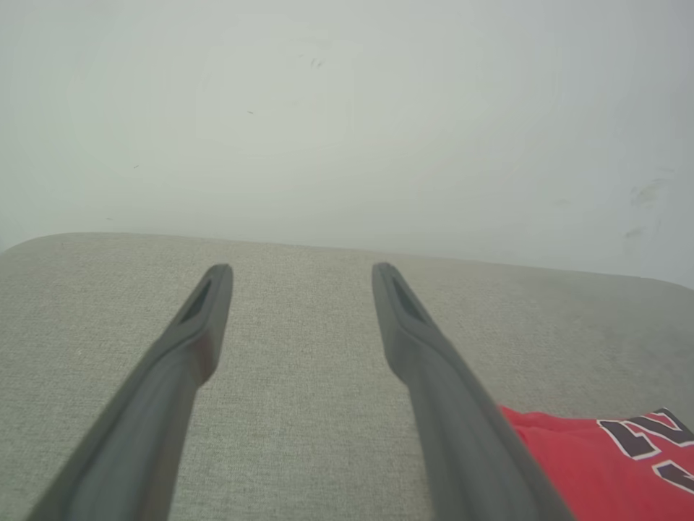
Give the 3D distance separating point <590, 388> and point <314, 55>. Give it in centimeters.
58.5 centimeters
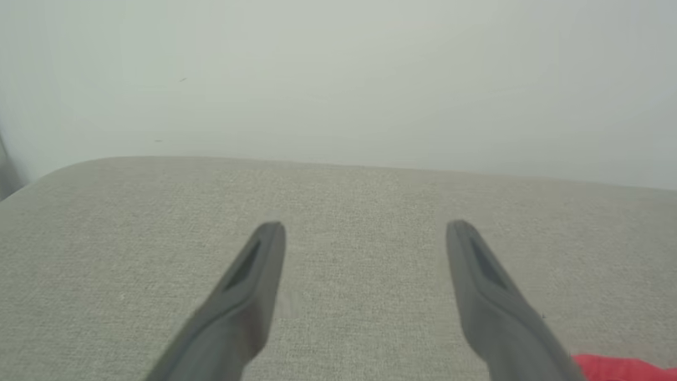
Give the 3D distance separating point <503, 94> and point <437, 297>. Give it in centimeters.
46.0 centimeters
